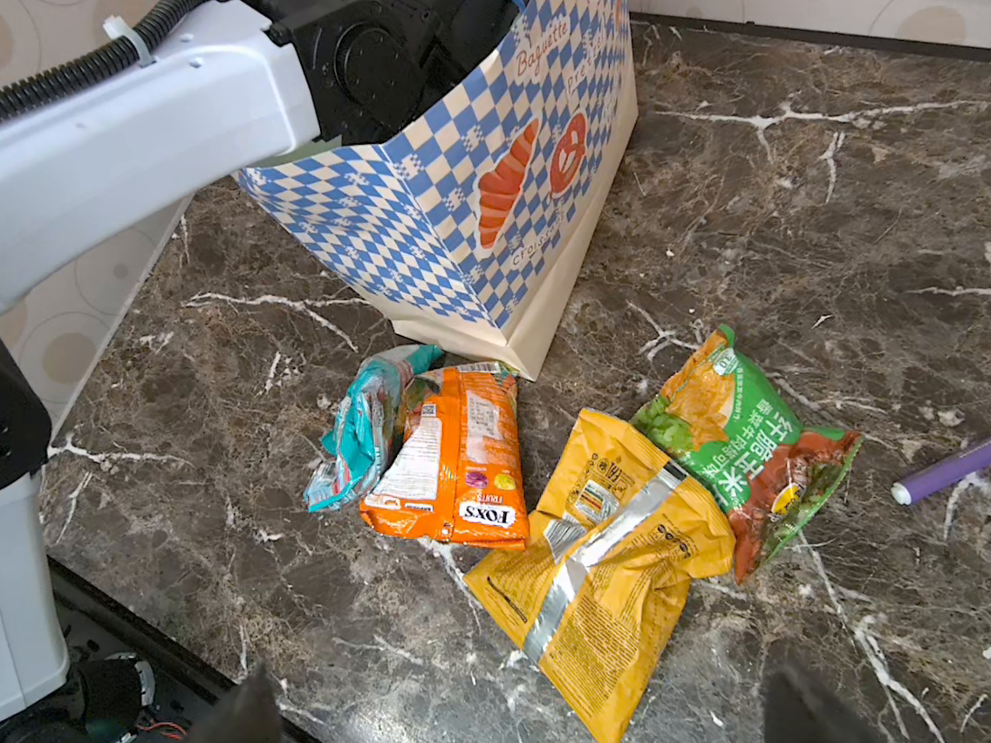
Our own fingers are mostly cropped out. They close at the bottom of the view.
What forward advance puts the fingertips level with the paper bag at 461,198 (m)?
0.286 metres ahead.
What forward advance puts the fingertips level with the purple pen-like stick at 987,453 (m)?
0.280 metres ahead.
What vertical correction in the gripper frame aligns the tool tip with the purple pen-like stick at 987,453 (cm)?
Go 14.0 centimetres down.
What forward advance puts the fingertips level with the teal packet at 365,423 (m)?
0.294 metres ahead.
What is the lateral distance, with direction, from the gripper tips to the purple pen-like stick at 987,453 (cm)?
Maybe 31.8 centimetres to the right.
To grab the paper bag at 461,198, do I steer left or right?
Left.
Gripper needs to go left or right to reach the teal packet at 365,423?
Should be left.
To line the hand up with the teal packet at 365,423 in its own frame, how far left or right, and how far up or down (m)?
You'd move 0.116 metres to the left and 0.128 metres down.
